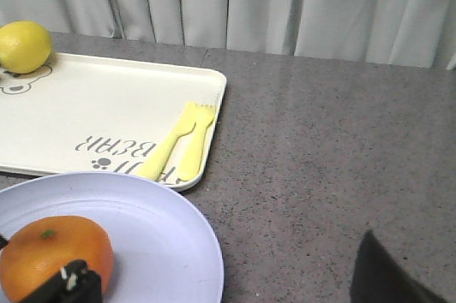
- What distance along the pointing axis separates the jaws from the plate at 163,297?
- The plate at 163,297 lies ahead of the gripper tips, along the gripper axis, by 0.16 meters.
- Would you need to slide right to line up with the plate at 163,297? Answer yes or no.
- No.
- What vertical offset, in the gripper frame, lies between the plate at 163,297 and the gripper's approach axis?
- The gripper-frame vertical offset from the gripper line to the plate at 163,297 comes out to 0.13 meters down.
